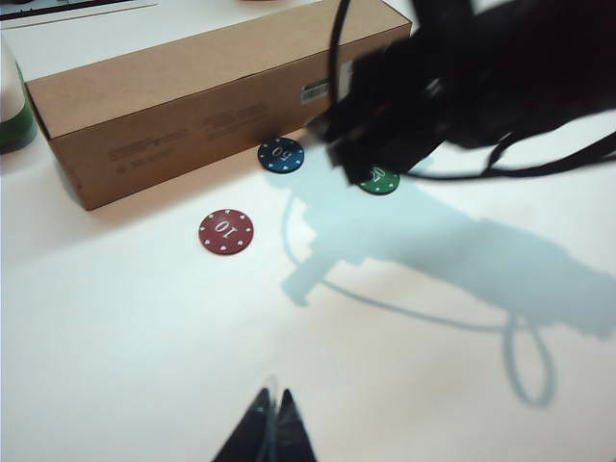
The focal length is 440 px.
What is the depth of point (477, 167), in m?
0.370
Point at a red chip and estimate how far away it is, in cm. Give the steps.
Pixel: (226, 231)
Edges: (198, 232), (253, 232)
Apparent size = 253 - 198 = 55 px
True size ≈ 3.8 cm
Depth = focal length × true size / apparent size = 440 × 3.8 / 55 = 30.4 cm
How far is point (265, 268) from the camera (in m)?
0.298
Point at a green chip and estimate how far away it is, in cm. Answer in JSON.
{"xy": [380, 180], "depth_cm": 35.0}
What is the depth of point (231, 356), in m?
0.262
